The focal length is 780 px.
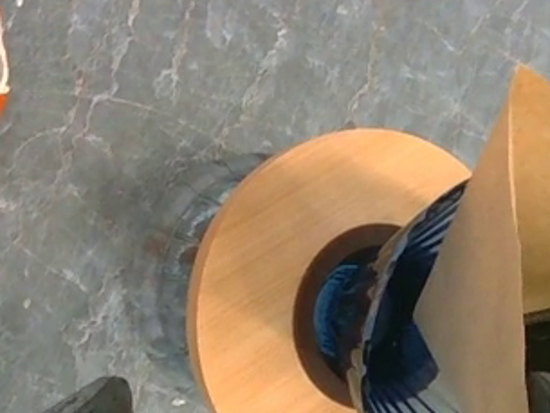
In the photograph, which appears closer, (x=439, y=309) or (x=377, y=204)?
(x=439, y=309)

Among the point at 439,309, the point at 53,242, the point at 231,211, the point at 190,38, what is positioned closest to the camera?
the point at 439,309

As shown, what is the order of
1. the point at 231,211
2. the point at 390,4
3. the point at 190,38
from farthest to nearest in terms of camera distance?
the point at 390,4 > the point at 190,38 > the point at 231,211

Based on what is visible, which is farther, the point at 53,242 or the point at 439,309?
the point at 53,242

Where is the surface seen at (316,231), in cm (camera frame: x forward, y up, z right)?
(23.8, -0.8, 1.3)

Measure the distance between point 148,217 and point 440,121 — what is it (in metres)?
0.154

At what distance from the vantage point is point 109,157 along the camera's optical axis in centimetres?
32.4

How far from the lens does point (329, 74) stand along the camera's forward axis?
364 millimetres

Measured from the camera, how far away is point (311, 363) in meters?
0.237

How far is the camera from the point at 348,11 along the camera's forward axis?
14.54 inches

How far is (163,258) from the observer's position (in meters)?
0.330

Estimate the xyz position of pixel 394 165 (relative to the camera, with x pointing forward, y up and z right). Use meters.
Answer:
(0.249, 0.013, 0.038)

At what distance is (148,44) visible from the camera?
332 millimetres

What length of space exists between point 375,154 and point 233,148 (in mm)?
110

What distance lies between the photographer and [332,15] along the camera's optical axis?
36.6 centimetres

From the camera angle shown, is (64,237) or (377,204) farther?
(64,237)

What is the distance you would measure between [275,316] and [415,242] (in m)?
0.059

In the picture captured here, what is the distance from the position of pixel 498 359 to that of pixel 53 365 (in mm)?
213

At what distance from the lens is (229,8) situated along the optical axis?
1.136 ft

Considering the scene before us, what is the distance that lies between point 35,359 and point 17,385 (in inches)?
0.46

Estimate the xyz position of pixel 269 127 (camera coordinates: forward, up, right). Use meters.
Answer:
(0.352, 0.034, -0.002)

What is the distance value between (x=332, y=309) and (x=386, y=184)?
43mm

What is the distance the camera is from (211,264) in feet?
0.741
